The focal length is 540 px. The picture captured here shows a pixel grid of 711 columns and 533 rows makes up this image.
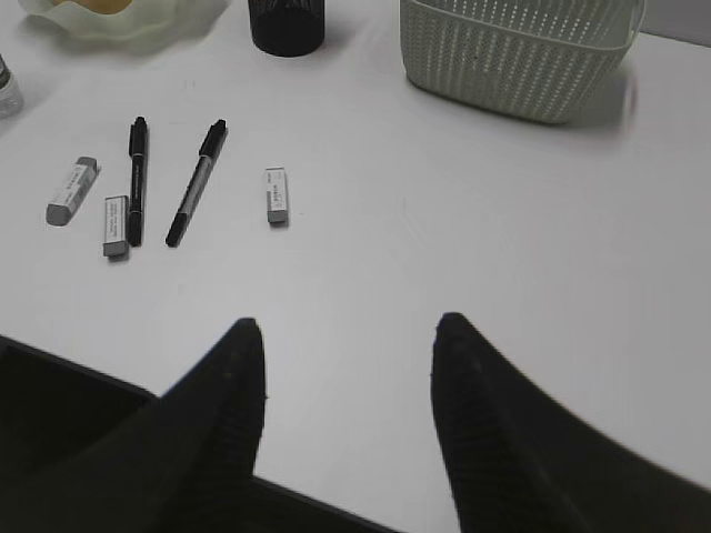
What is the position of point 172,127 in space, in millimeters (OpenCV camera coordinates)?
(-160, -103, 475)

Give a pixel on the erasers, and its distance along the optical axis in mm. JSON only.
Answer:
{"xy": [276, 195], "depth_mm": 414}

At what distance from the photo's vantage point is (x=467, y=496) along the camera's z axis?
0.097m

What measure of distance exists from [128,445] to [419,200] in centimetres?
37.7

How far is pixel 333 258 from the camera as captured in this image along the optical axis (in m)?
0.397

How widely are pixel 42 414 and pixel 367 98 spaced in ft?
1.181

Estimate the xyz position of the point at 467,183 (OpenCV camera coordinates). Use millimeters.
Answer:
(90, -52, 448)

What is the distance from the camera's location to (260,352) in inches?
4.37

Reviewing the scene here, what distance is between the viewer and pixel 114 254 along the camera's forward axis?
0.387 metres

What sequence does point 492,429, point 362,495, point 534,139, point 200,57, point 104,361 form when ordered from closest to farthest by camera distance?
point 492,429, point 362,495, point 104,361, point 534,139, point 200,57

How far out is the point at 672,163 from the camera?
471 mm

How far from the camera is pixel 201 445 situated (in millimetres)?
73

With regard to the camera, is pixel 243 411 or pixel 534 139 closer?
pixel 243 411

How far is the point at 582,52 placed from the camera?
42.4cm

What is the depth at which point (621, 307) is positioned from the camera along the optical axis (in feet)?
1.254

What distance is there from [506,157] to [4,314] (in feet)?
1.293

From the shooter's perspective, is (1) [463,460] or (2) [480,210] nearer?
(1) [463,460]

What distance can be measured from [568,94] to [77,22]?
46.4cm
